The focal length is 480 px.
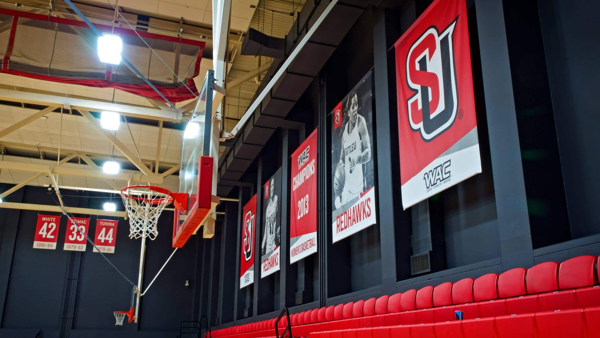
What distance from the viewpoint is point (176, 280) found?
21.8 metres

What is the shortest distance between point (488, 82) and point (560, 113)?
0.83 meters

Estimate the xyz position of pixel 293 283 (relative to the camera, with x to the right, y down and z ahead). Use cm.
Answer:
(-15, 283, 1196)

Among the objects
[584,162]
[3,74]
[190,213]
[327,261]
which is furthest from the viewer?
[3,74]

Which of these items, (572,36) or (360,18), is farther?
(360,18)

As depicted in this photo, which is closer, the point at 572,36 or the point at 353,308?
the point at 572,36

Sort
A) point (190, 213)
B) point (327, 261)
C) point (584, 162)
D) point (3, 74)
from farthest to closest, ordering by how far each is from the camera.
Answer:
point (3, 74), point (327, 261), point (190, 213), point (584, 162)

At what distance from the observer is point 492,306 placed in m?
4.64

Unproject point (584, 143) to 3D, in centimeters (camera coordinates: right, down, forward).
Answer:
(288, -26, 491)

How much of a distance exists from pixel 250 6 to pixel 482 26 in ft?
22.4

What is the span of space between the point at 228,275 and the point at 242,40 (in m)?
9.15

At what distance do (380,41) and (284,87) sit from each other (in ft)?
10.8

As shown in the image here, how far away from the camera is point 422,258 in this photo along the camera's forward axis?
22.4 ft

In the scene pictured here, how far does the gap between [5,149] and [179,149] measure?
7128mm

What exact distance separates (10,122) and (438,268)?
1601 centimetres

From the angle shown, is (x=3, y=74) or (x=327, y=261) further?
(x=3, y=74)

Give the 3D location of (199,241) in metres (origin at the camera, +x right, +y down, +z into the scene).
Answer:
(-4.71, 3.35, 22.58)

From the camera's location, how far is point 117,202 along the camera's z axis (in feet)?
73.3

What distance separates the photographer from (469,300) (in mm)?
5121

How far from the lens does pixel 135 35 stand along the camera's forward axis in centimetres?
1087

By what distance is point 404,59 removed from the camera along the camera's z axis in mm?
7410

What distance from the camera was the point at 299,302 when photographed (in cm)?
1128

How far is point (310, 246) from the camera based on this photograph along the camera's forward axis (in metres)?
10.3
